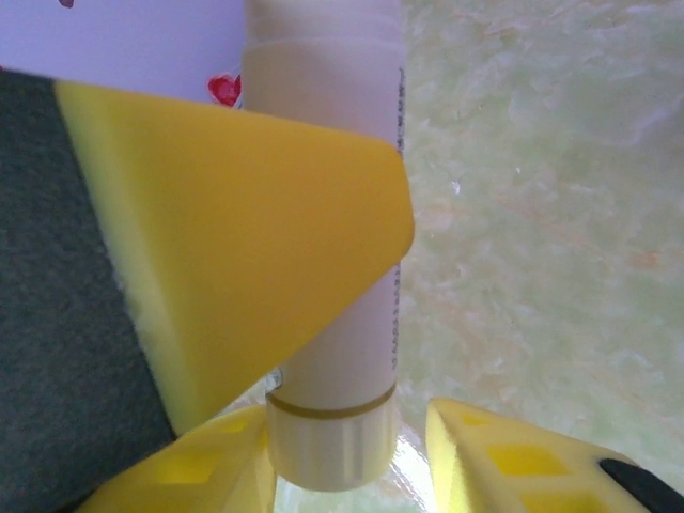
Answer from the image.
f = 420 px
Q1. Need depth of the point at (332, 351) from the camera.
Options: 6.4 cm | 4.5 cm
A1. 6.4 cm

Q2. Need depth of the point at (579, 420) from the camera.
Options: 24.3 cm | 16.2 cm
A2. 24.3 cm

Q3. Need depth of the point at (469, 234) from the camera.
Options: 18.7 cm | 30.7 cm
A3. 30.7 cm

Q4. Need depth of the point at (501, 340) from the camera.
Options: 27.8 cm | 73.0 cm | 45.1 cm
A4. 27.8 cm

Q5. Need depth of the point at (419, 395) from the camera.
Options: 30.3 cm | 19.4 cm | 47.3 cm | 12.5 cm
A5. 30.3 cm

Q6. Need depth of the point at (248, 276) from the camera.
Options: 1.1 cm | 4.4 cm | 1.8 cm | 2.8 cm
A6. 4.4 cm

